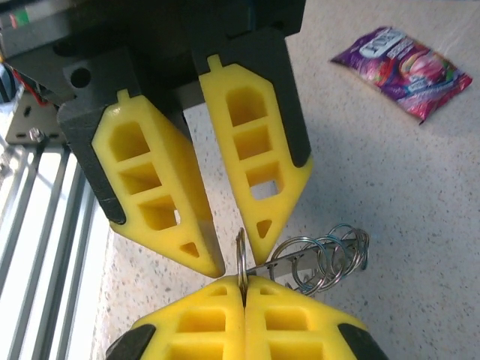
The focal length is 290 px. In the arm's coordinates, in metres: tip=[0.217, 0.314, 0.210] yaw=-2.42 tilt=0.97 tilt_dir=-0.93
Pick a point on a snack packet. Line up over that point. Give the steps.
Snack packet: pixel (410, 73)
Going straight down, the gripper lands at: (220, 327)
Error right in the image ≈ 0.250 m
Error up in the image ≈ 0.310 m
Image right, in the arm's axes = (cos(yaw), sin(yaw)) = (cos(-2.42), sin(-2.42)) = (-0.751, -0.661)
Image up, in the arm's axes = (-sin(yaw), cos(yaw)) = (0.661, -0.751)
Move = error right · image right + error up · image up = 0.250 · (-0.751, -0.661) + 0.310 · (0.661, -0.751) = (0.017, -0.398) m
Goal = tip + move = (0.217, 0.314) + (0.017, -0.398) = (0.234, -0.084) m
Length of the move = √(0.017² + (-0.398)²) = 0.398 m
Lined up before moving (within 0.02 m)? 0.398 ≥ 0.02, so no
